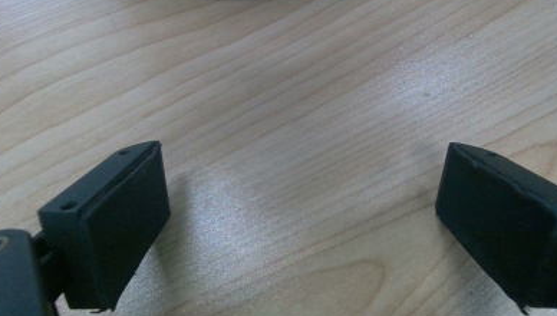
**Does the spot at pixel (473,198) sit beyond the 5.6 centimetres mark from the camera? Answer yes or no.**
yes

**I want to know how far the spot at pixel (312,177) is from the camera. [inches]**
3.8 inches

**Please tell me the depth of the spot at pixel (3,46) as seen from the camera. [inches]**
4.7 inches

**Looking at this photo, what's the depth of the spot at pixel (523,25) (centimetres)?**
12.5 centimetres

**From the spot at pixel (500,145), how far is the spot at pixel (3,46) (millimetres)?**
184 millimetres

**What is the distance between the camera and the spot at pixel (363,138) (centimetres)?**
10.3 centimetres

